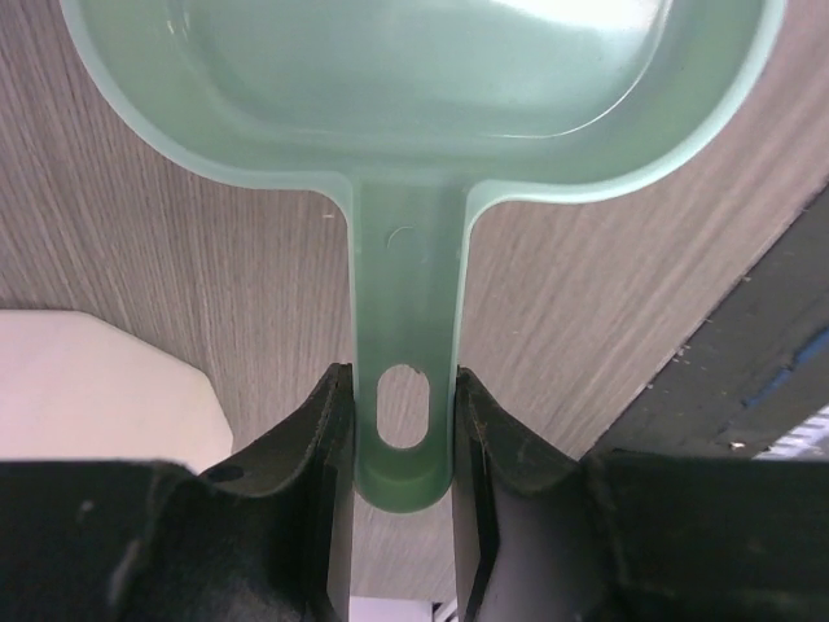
Turn the image a quarter turn counterclockwise. Which of the green dustpan or the handle would then be further right?
the handle
If you rotated this photo by 180 degrees, would the handle be the lower of the two, compared with the green dustpan?
no
